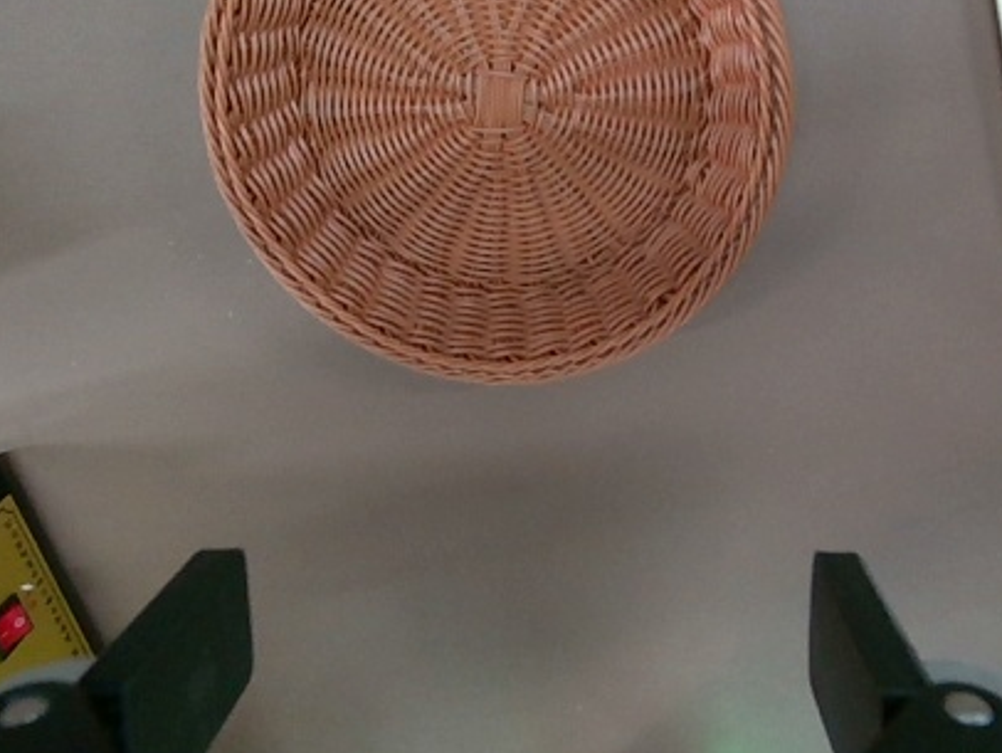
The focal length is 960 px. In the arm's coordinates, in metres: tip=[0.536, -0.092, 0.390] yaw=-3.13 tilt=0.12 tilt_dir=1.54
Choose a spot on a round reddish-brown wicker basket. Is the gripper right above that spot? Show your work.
Round reddish-brown wicker basket: pixel (494, 50)
Where the gripper would land: (585, 160)
Gap right in the image: about -0.046 m
Gap up in the image: about 0.060 m
Image right, in the arm's axes = (cos(yaw), sin(yaw)) = (cos(-3.13), sin(-3.13)) = (-1.000, -0.012)
Image up, in the arm's axes = (-sin(yaw), cos(yaw)) = (0.012, -1.000)
Move = gap right * image right + gap up * image up = -0.046 * (-1.000, -0.012) + 0.060 * (0.012, -1.000) = (0.047, -0.059) m
Goal = tip + move = (0.536, -0.092) + (0.047, -0.059) = (0.583, -0.151) m
Distance to move = sqrt(0.047^2 + (-0.059)^2) = 0.075 m
Lined up (within 0.02 m)? 0.075 >= 0.02, so no
